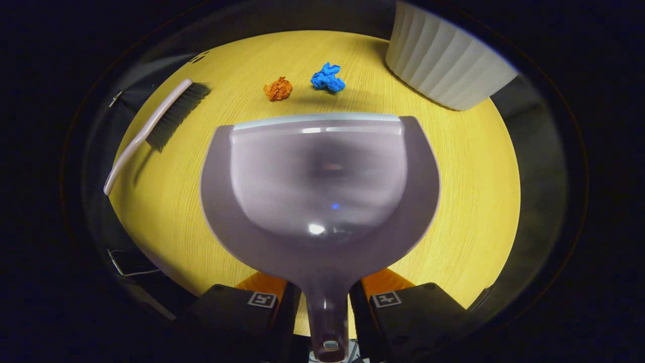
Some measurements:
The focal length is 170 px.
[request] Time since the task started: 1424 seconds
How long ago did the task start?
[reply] 1424 seconds
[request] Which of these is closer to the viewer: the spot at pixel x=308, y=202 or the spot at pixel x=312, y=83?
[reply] The spot at pixel x=308, y=202.
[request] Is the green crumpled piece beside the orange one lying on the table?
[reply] The crumpled piece beside the orange one is blue, not green, and it is on the table.
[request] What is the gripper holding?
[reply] a dustpan
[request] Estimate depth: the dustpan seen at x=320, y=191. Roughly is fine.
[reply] 15 centimetres.
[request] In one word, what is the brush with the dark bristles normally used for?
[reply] Sweeping
